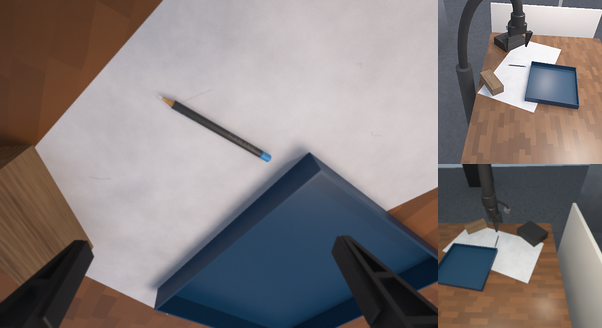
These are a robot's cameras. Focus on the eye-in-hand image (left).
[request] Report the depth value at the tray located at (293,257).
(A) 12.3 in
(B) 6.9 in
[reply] (A) 12.3 in
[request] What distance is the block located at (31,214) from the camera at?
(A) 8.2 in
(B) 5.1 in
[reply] (A) 8.2 in
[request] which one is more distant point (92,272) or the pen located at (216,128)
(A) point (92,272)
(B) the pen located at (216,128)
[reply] (A) point (92,272)
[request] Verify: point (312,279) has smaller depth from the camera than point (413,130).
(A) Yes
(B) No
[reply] (B) No
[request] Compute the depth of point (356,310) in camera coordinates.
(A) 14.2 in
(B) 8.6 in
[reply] (A) 14.2 in
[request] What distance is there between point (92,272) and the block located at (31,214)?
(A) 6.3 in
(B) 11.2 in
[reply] (A) 6.3 in
